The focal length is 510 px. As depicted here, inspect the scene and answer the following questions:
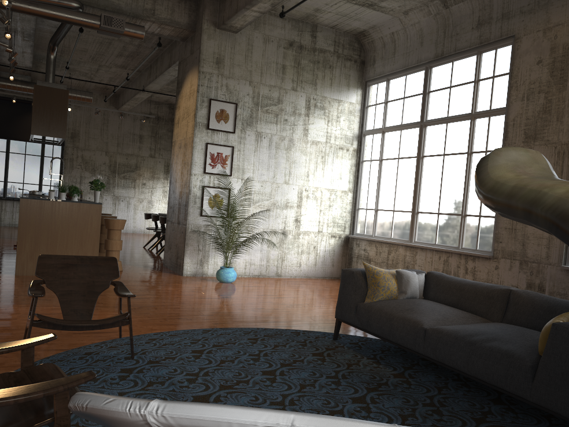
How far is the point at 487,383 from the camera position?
378 cm

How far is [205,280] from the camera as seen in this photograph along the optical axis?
365 inches

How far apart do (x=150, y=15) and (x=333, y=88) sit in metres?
3.94

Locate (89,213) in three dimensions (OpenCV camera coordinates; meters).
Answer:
(-3.28, 0.01, 8.61)

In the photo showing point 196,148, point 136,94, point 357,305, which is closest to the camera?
point 357,305

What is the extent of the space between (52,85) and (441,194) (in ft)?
26.6

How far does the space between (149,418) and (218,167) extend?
8.99 m

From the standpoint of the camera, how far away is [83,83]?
18.2 metres

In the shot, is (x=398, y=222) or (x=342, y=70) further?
(x=342, y=70)

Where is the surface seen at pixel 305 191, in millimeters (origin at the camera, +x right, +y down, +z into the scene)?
(429, -464, 10747)

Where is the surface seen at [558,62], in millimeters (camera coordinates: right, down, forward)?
(3795, -2094, 7193)

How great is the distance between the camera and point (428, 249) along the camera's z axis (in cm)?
912

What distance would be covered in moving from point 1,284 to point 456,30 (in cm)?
833

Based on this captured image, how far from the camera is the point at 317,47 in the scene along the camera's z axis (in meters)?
10.7

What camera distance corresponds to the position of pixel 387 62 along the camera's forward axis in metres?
10.6

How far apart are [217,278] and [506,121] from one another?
5418mm

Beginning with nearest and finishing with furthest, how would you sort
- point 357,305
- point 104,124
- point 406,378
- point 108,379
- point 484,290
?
1. point 108,379
2. point 406,378
3. point 484,290
4. point 357,305
5. point 104,124

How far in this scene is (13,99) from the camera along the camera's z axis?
16.2m

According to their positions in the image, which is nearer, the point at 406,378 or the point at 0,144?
the point at 406,378

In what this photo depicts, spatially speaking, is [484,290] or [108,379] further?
[484,290]

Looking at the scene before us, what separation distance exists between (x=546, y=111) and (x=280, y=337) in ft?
16.3

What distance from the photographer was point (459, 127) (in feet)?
28.9

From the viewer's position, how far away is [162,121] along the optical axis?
20.4 m
